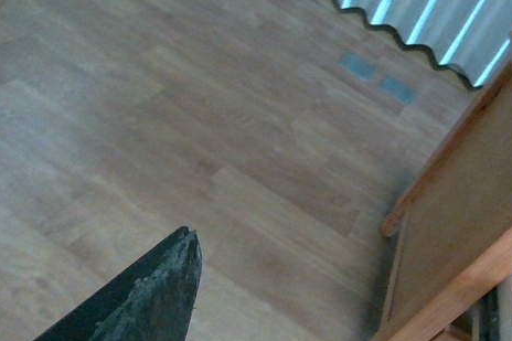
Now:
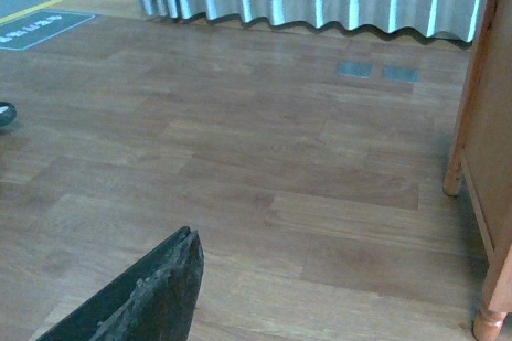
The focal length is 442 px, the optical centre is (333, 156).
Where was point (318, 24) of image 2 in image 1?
[344, 5]
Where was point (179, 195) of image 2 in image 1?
[129, 128]
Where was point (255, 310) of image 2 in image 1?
hidden
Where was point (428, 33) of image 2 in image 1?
[442, 61]
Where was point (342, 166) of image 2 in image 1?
[299, 163]
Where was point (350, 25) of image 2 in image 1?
[373, 20]
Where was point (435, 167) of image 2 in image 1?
[383, 200]
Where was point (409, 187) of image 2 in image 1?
[351, 210]
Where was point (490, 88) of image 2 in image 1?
[455, 168]
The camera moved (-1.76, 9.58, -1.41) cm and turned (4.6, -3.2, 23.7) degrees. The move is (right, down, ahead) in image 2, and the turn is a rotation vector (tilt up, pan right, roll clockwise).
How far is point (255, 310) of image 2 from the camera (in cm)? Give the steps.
In image 1: hidden, so can't triangulate
Depth by eye ≈ 72.0 cm
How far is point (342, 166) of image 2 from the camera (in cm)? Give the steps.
In image 1: (299, 163)
Lens distortion: small
Corrected for the turn = (299, 163) rotated by (-4.6, 3.2, -23.7) degrees = (336, 206)
Parallax in y = 206 - 166 = 40 px
Pixels from centre = 206 - 156 = 50 px
Depth = (focal length * move down - pixels from centre * move ahead) / parallax = (442 * 9.58 - 50 * (-1.41)) / 40 = (4234.36 - (-70.5)) / 40 = 4304.86 / 40 = 107.6 cm
